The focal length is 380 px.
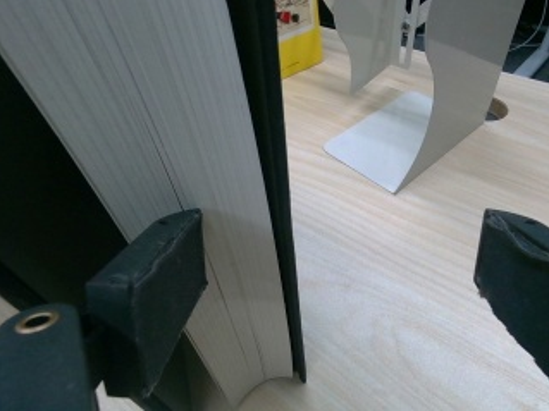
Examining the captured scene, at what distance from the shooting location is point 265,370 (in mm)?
191

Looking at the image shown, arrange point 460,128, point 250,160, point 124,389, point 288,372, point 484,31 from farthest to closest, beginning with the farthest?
1. point 460,128
2. point 484,31
3. point 288,372
4. point 250,160
5. point 124,389

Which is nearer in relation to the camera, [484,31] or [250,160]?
[250,160]

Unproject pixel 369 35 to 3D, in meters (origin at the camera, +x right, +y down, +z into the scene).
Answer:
(0.086, -0.155, 0.331)

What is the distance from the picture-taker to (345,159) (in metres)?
0.32

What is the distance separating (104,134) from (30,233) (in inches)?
1.15

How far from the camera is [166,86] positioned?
76 millimetres

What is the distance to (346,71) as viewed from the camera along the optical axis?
1.391 ft

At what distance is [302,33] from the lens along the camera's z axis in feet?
1.34

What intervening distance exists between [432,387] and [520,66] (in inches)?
71.67

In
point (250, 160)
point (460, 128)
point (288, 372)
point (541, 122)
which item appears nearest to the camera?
point (250, 160)

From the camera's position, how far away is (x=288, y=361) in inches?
7.52

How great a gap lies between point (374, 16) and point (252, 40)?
30.1cm

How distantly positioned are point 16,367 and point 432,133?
0.27 metres

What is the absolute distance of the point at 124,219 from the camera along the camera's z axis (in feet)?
0.30

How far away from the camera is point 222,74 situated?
0.251 feet

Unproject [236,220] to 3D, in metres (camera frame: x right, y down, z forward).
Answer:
(-0.010, 0.004, 0.101)

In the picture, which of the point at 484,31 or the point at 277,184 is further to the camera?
the point at 484,31

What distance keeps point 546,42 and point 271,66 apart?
2019 mm

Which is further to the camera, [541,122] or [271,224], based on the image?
[541,122]

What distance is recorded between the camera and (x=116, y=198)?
0.290ft

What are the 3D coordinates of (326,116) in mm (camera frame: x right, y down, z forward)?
(51, -88, 366)

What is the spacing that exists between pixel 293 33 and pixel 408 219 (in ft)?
0.83
